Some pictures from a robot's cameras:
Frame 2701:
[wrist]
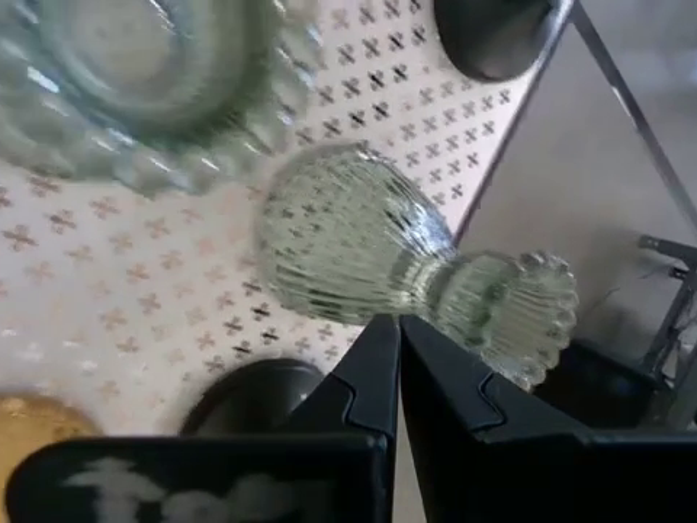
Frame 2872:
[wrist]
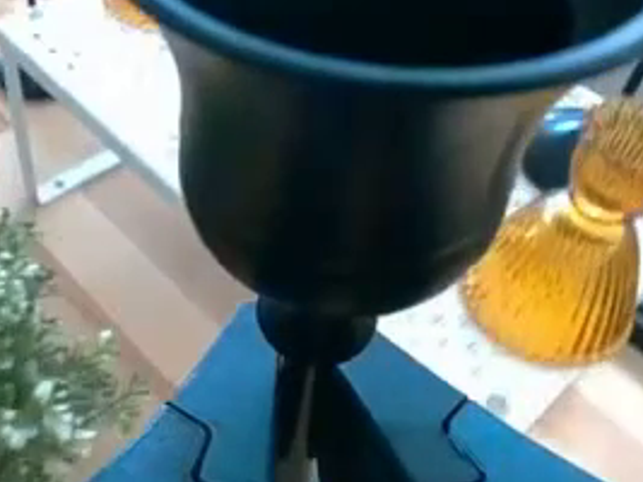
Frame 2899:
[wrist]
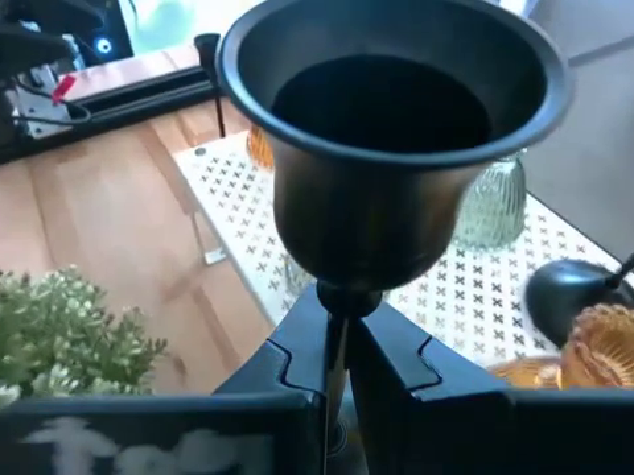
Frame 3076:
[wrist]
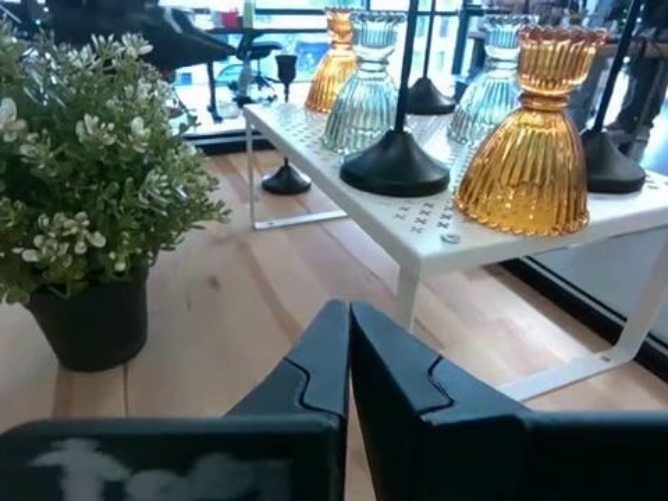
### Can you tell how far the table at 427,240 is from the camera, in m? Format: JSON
{"result_m": 0.22}

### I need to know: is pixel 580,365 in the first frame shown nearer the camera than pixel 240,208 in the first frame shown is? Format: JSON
{"result": false}

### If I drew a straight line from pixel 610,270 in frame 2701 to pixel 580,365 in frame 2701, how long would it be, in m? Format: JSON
{"result_m": 0.57}

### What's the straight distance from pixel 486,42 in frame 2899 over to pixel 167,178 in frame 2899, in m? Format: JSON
{"result_m": 0.51}

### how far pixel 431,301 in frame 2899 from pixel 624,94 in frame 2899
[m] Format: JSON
{"result_m": 2.64}

